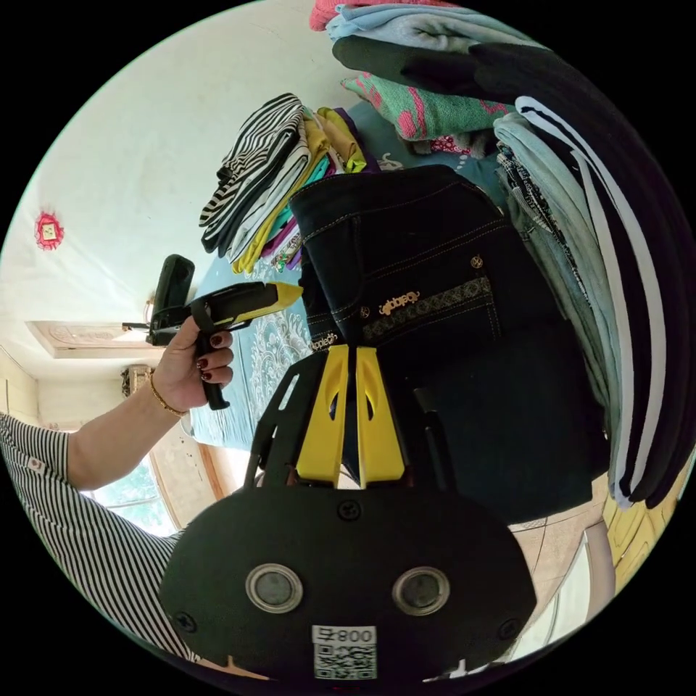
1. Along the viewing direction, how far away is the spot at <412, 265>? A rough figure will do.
8 in
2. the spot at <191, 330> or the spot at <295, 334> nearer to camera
The spot at <191, 330>
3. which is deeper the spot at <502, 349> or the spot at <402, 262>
The spot at <402, 262>
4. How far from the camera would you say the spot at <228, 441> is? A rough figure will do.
37 in
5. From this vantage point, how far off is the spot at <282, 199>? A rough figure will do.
10 in
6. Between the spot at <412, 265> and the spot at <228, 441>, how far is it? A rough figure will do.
47 in
